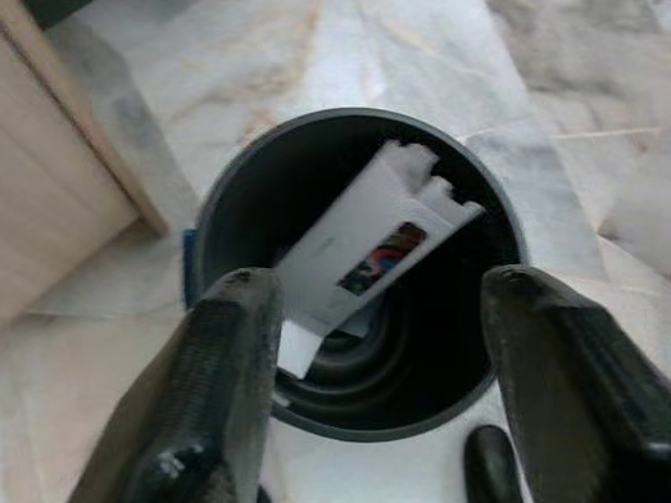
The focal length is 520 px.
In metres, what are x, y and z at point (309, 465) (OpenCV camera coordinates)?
(-0.031, 0.255, 0.619)

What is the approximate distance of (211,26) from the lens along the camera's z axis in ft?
2.592

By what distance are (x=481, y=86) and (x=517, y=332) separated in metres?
0.801

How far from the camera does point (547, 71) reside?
83.7 centimetres

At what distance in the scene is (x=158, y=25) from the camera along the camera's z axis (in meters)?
0.784

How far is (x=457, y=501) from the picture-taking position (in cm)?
62.7

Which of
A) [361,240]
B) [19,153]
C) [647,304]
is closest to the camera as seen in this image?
[19,153]

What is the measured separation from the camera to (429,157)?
457 mm

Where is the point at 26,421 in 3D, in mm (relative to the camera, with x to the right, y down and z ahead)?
(-355, 195, 599)

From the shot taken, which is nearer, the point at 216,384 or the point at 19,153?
the point at 216,384

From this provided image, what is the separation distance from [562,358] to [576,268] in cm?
74.1

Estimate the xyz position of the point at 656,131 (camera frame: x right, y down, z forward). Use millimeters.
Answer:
(526, -197, 838)

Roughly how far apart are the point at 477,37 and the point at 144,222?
0.594 m

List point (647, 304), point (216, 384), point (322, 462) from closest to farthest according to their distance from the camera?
point (216, 384) < point (322, 462) < point (647, 304)

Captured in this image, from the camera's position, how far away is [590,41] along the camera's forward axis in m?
0.869

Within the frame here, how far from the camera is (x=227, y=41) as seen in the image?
785 millimetres

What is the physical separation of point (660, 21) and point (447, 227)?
2.465 feet

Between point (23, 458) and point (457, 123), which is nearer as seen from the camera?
point (23, 458)

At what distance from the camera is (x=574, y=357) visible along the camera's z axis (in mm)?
64

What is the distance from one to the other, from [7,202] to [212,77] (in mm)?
431

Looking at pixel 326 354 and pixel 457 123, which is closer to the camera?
pixel 326 354

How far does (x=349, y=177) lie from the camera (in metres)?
0.534

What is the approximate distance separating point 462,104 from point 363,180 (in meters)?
0.383
